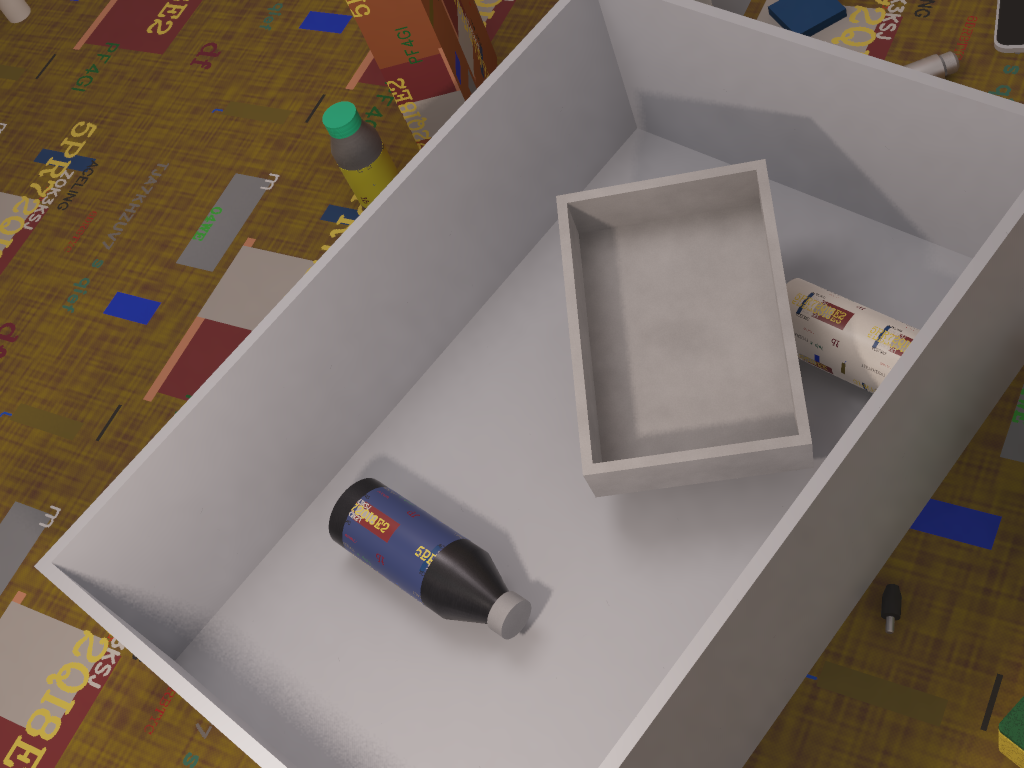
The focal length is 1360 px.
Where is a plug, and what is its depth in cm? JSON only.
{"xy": [891, 606], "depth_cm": 86.8}
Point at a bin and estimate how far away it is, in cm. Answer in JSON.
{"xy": [681, 332], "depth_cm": 97.6}
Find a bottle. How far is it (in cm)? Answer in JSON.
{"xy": [425, 558], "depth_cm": 93.4}
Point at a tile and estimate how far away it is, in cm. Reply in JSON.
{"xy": [807, 15], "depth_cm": 118.4}
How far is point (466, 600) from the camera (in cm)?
91.9
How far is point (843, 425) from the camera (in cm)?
96.0
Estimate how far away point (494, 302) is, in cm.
111.5
